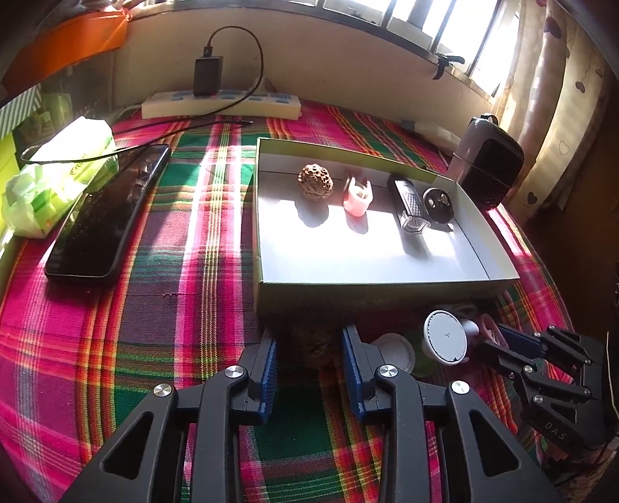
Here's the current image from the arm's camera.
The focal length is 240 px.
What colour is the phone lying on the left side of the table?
The phone is black.
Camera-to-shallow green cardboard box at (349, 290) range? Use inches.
about 4.5 inches
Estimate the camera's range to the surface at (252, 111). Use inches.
about 12.2 inches
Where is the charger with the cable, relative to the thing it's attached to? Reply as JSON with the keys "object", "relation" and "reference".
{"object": "charger", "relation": "on", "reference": "power strip"}
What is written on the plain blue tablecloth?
The tablecloth isn't plain blue; it has a colourful plaid pattern with a lot of pink, red and green, and I can't see any writing on it.
